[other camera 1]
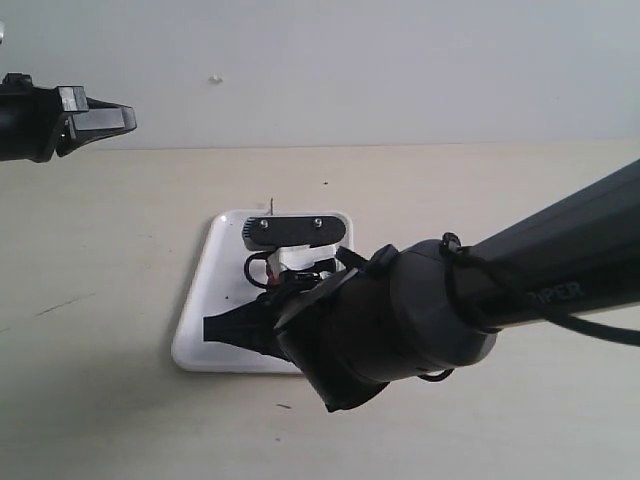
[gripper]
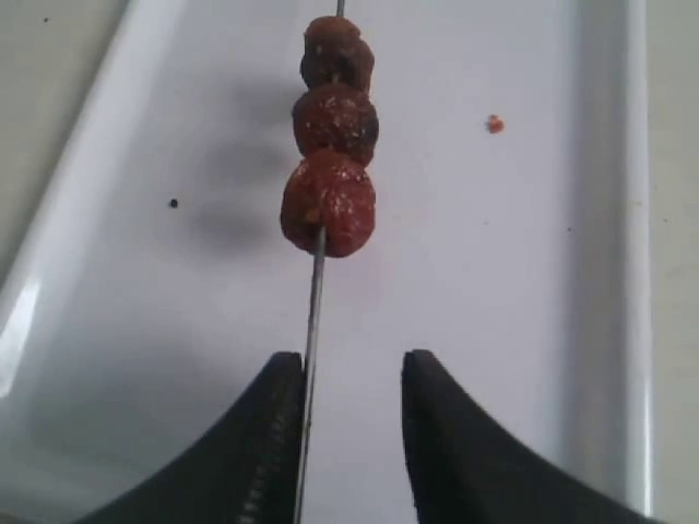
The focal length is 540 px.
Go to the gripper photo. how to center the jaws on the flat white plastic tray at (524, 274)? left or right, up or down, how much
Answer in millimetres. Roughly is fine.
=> right: 53 millimetres; up: 6 millimetres
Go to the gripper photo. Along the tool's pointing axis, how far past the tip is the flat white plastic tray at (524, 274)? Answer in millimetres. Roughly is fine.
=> roughly 49 millimetres
